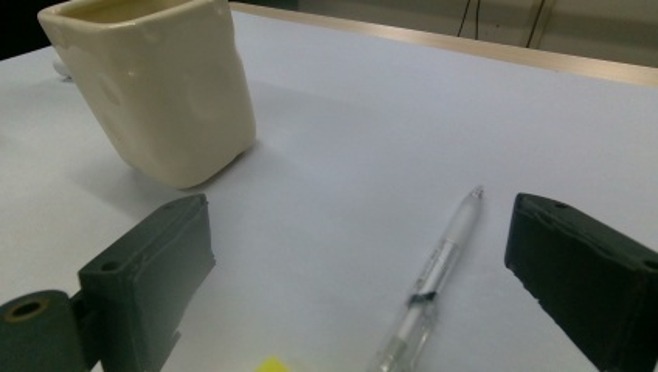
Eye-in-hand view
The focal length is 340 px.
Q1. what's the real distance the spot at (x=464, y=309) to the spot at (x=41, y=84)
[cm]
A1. 47.2

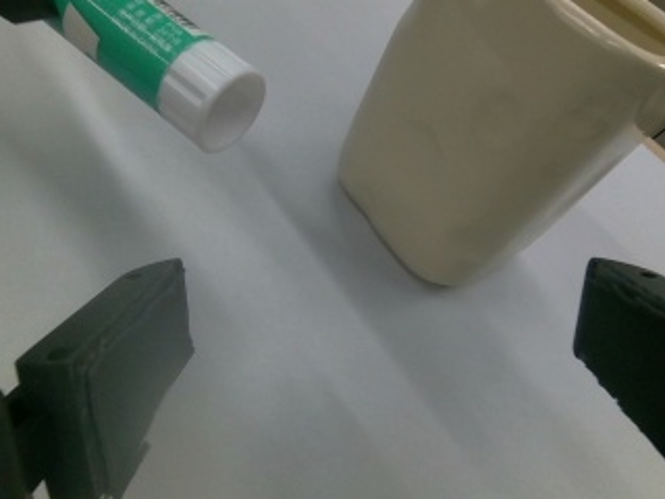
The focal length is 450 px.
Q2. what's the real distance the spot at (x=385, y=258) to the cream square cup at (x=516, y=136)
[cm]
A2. 7.7

